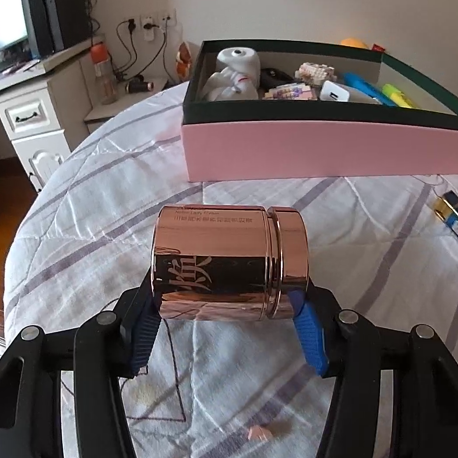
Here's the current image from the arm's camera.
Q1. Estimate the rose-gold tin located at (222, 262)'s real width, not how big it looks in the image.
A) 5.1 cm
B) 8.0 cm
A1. A)

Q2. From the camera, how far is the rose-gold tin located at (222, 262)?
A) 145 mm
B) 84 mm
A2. B)

